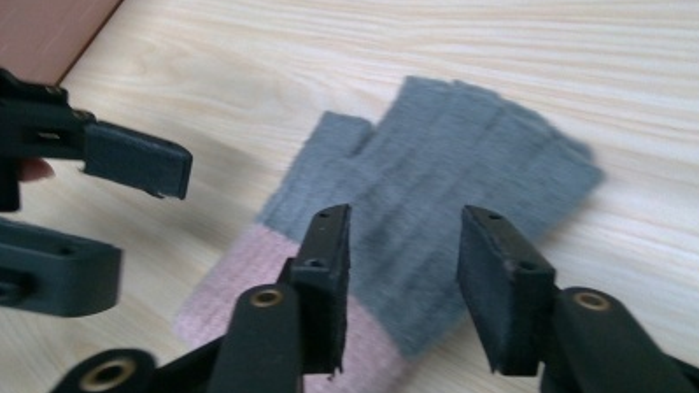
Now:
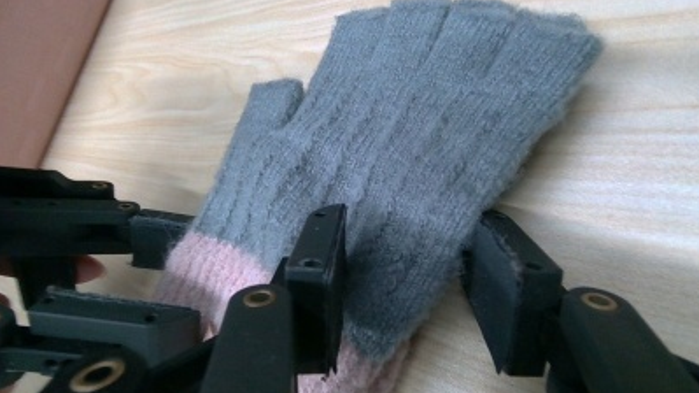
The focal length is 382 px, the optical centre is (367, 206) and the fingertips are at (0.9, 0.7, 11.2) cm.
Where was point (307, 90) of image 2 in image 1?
[375, 132]
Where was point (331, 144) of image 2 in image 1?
[396, 186]
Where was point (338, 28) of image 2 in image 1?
[408, 89]
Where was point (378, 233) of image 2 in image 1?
[424, 265]
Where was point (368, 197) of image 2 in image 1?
[420, 236]
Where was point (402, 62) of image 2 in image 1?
[460, 138]
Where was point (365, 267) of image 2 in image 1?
[410, 287]
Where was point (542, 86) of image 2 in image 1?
[562, 194]
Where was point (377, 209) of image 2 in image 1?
[426, 247]
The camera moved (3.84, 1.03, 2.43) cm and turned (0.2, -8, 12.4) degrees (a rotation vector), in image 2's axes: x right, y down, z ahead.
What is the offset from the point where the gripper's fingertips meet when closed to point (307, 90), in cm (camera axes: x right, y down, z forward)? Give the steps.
Same point in image 1: (375, 132)
Lens distortion: small
With the camera's turn undone = (375, 132) rotated by (-0.2, 8, -12.4) degrees = (412, 127)
Shift in x = 412 - 307 = 105 px
Pixels from centre = 412 - 367 = 45 px
Depth = (focal length · move right - pixels from centre · move ahead) / shift = (382 · 3.84 - 45 · 2.43) / 105 = (1466.88 - 109.35) / 105 = 1357.53 / 105 = 12.9 cm
Right of the camera = (x - centre x) · depth / focal length = (307 - 367) · 12.9 / 382 = -2.0 cm
Down from the camera = (y - centre y) · depth / focal length = (90 - 206) · 12.9 / 382 = -3.9 cm
Offset = (right, down, depth) - fingertips = (-2.0, -3.9, 12.9) - (0.9, 0.7, 11.2) = (-2.9, -4.6, 1.7) cm
Between the fingers? no
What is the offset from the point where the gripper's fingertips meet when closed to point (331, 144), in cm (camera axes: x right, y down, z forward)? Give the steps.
Same point in image 1: (396, 186)
Lens distortion: small
With the camera's turn undone = (396, 186) rotated by (-0.2, 8, -12.4) degrees = (445, 175)
Shift in x = 445 - 331 = 114 px
Pixels from centre = 445 - 367 = 78 px
Depth = (focal length · move right - pixels from centre · move ahead) / shift = (382 · 3.84 - 78 · 2.43) / 114 = (1466.88 - 189.54) / 114 = 1277.34 / 114 = 11.2 cm
Right of the camera = (x - centre x) · depth / focal length = (331 - 367) · 11.2 / 382 = -1.1 cm
Down from the camera = (y - centre y) · depth / focal length = (144 - 206) · 11.2 / 382 = -1.8 cm
Offset = (right, down, depth) - fingertips = (-1.1, -1.8, 11.2) - (0.9, 0.7, 11.2) = (-2.0, -2.5, 0.0) cm
Between the fingers? no
